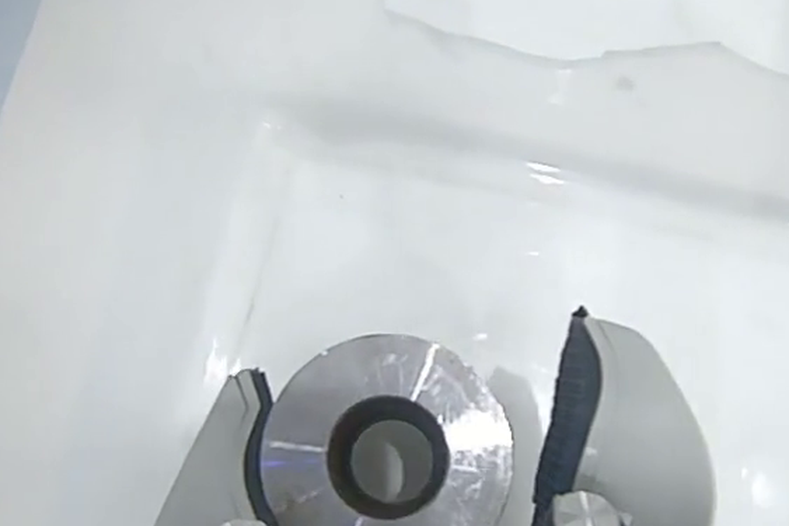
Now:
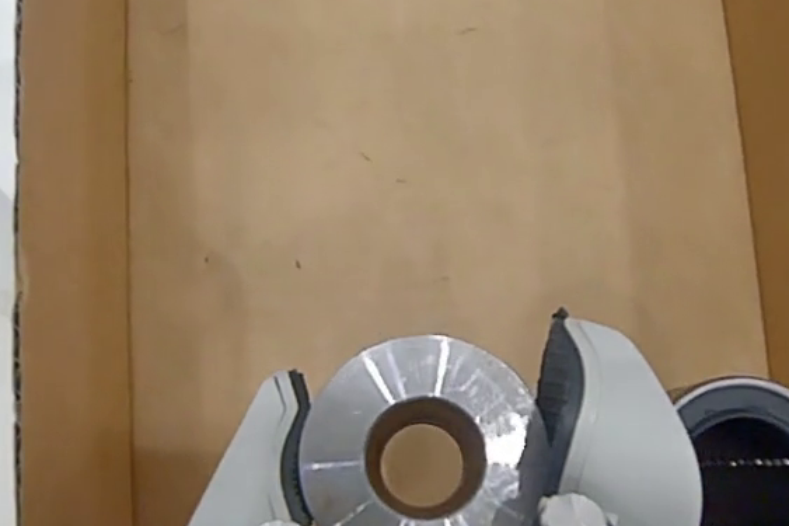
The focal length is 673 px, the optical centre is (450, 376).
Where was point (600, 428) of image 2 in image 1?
moved
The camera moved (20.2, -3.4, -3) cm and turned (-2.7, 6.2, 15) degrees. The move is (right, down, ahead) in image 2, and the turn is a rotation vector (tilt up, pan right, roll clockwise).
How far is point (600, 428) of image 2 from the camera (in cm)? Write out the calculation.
Same point in image 1: it moved, so can't triangulate
Depth: about 10.3 cm
